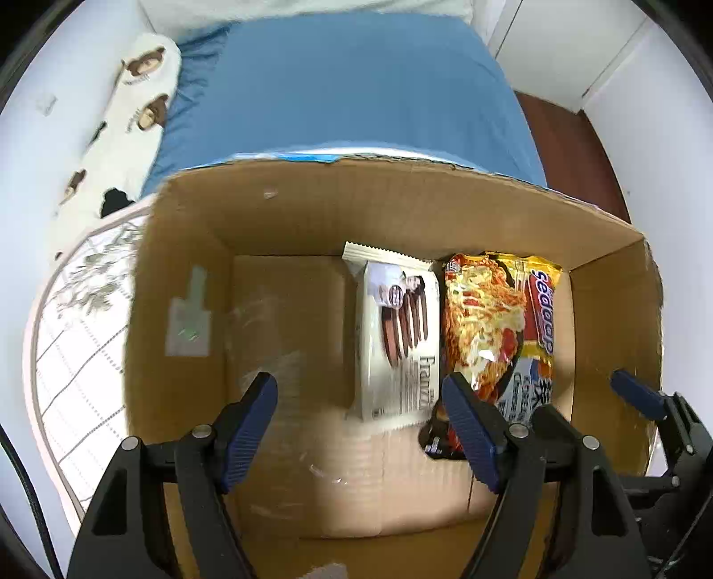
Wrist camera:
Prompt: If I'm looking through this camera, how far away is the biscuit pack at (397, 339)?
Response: 16.6 cm

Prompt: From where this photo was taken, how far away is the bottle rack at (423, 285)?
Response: bottle rack not found

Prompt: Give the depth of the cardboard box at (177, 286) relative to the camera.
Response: 12.1 cm

